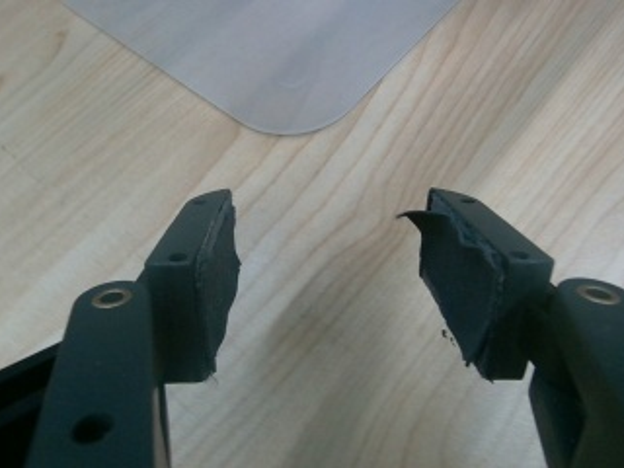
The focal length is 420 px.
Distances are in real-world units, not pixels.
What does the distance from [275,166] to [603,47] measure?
0.441 feet

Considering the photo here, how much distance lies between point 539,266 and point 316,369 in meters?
0.07

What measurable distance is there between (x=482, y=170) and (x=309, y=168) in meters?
0.06

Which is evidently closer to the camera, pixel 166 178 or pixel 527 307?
pixel 527 307

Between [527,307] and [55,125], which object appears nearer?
[527,307]

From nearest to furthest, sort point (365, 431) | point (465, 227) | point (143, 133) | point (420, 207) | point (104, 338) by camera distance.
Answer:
point (104, 338) < point (465, 227) < point (365, 431) < point (420, 207) < point (143, 133)

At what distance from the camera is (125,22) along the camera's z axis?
188 mm

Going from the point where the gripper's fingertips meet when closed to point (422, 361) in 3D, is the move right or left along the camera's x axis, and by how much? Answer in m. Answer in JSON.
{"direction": "right", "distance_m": 0.024}

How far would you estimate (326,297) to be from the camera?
0.13 metres

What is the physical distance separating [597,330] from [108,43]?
204mm

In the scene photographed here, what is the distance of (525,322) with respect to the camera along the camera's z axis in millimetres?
78

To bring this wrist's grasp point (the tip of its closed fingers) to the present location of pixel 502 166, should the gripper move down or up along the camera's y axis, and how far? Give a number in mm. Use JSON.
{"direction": "up", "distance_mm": 25}

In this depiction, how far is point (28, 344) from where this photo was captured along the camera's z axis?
0.424 ft

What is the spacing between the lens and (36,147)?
0.16m

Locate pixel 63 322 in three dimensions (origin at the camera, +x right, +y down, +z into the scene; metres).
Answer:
(-0.079, 0.028, 0.132)

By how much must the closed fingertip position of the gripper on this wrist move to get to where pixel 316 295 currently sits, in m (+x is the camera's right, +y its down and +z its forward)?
(-0.006, 0.017, 0.019)

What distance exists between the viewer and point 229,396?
0.392 ft

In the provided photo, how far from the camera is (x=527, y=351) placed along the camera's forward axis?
7.9cm

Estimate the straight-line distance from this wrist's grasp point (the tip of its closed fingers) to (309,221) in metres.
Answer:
0.03

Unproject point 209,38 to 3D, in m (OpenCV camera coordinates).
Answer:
(-0.044, -0.084, 0.179)

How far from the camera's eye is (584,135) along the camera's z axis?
14.8 centimetres

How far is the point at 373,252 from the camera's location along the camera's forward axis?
0.442 ft

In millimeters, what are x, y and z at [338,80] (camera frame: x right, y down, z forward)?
(10, -59, 164)

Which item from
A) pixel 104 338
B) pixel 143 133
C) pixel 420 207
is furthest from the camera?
pixel 143 133

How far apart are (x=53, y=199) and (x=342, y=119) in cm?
10.9

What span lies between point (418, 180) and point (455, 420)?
0.246 ft

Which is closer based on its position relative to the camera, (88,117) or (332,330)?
(332,330)
